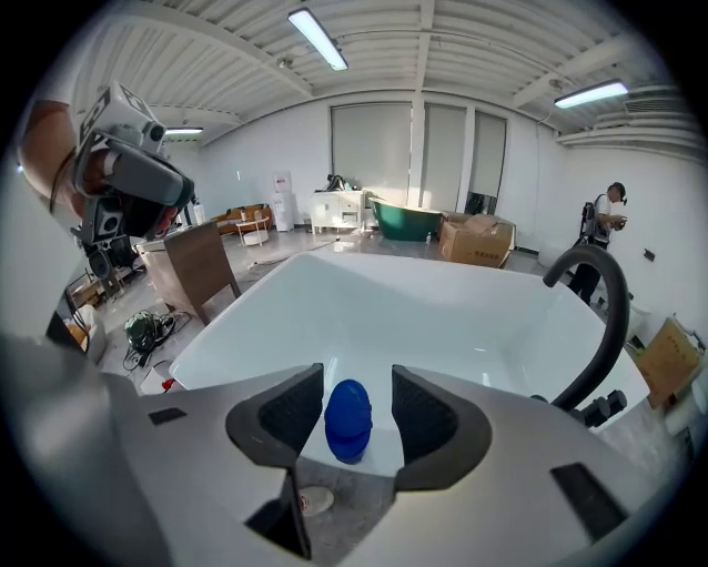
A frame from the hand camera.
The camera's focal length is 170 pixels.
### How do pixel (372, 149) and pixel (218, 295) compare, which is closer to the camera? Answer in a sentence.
Of pixel (372, 149) and pixel (218, 295), the one in front from the camera's view is pixel (218, 295).

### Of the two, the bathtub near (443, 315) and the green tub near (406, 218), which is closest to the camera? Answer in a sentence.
When the bathtub near (443, 315) and the green tub near (406, 218) are compared by distance to the camera, the closer is the bathtub.

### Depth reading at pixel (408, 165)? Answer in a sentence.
The estimated depth of pixel (408, 165) from the camera is 2.7 m.

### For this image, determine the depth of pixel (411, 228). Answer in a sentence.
As far as I can tell, pixel (411, 228) is 2.7 m from the camera.

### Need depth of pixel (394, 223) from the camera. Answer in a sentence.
The camera sees pixel (394, 223) at a depth of 2.7 m.

